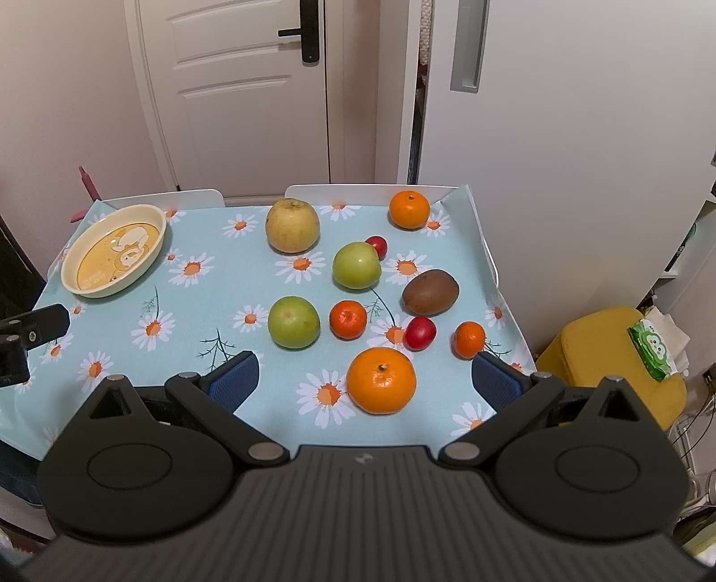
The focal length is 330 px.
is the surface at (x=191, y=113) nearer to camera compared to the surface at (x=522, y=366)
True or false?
False
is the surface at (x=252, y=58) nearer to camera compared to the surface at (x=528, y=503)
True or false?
False
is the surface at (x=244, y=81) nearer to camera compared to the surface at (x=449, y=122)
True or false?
False
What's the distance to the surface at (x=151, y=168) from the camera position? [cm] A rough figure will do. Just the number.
128
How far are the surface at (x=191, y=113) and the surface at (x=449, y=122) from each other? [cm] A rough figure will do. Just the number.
120
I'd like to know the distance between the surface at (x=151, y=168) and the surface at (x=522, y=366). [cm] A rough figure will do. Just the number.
162
